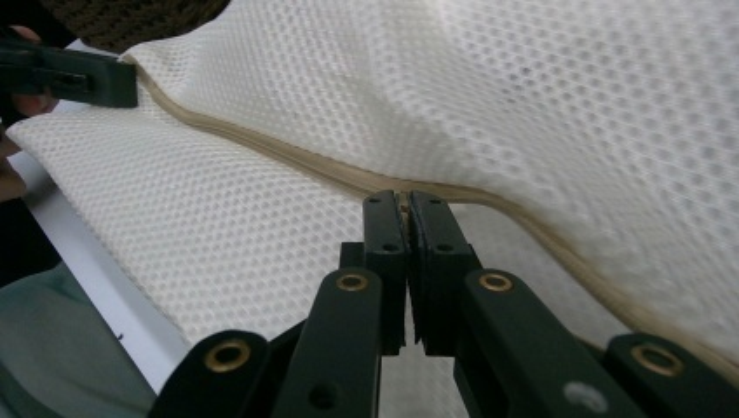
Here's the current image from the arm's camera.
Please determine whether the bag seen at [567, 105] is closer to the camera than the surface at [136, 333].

yes

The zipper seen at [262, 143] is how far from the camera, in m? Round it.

0.17

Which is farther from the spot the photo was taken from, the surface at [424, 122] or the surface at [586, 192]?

surface at [424, 122]

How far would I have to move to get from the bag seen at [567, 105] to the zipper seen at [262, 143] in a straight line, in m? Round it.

0.12

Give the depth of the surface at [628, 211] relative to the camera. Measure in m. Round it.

0.09

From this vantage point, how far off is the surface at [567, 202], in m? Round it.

0.10

